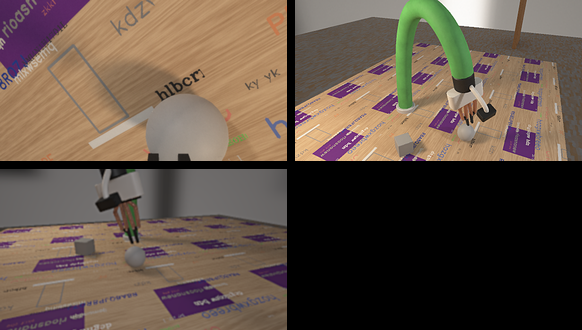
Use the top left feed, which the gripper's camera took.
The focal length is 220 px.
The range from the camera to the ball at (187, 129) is 15.2 cm.
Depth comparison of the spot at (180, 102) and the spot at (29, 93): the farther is the spot at (29, 93).
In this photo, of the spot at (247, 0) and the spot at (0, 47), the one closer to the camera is the spot at (247, 0).
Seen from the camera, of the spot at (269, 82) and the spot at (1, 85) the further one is the spot at (1, 85).
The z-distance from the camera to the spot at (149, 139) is 16.9 cm.
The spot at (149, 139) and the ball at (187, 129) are 3.3 cm apart.
